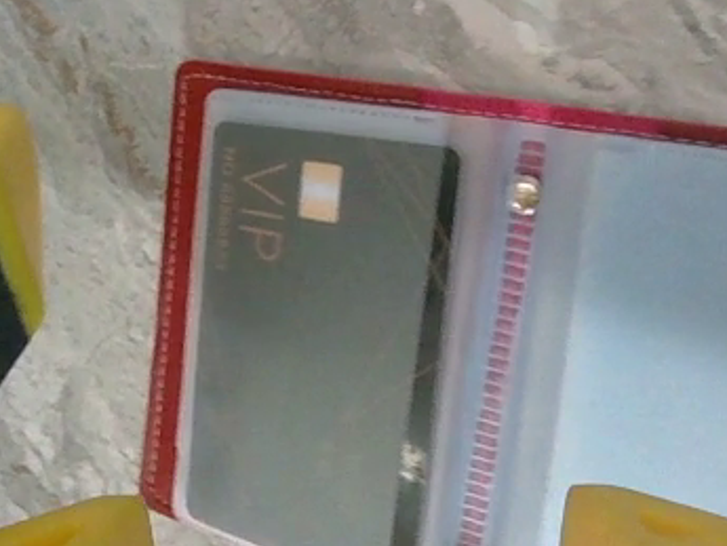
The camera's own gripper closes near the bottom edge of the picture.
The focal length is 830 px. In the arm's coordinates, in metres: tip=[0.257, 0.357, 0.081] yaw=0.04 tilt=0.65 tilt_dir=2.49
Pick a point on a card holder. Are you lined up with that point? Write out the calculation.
Card holder: at (445, 310)
Going straight down, the gripper lands at: (536, 396)
Offset right in the image ≈ -0.014 m
Offset up in the image ≈ 0.016 m
Image right, in the arm's axes = (cos(yaw), sin(yaw)) = (cos(0.04), sin(0.04)) = (0.999, 0.040)
Image up, in the arm's axes = (-sin(yaw), cos(yaw)) = (-0.040, 0.999)
Move = offset right × image right + offset up × image up = -0.014 × (0.999, 0.040) + 0.016 × (-0.040, 0.999) = (-0.015, 0.015) m
New position = tip + move = (0.257, 0.357) + (-0.015, 0.015) = (0.242, 0.372) m
Length of the move = √((-0.015)² + 0.015²) = 0.021 m
Lined up (within 0.02 m)? 0.021 ≥ 0.02, so no
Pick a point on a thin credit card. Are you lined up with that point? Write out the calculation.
Thin credit card: at (329, 226)
Going straight down, the gripper lands at: (536, 396)
Offset right in the image ≈ -0.037 m
Offset up in the image ≈ 0.030 m
Image right, in the arm's axes = (cos(yaw), sin(yaw)) = (cos(0.04), sin(0.04)) = (0.999, 0.040)
Image up, in the arm's axes = (-sin(yaw), cos(yaw)) = (-0.040, 0.999)
Move = offset right × image right + offset up × image up = -0.037 × (0.999, 0.040) + 0.030 × (-0.040, 0.999) = (-0.038, 0.028) m
New position = tip + move = (0.257, 0.357) + (-0.038, 0.028) = (0.219, 0.385) m
Length of the move = √((-0.038)² + 0.028²) = 0.047 m
Lined up (within 0.02 m)? 0.047 ≥ 0.02, so no
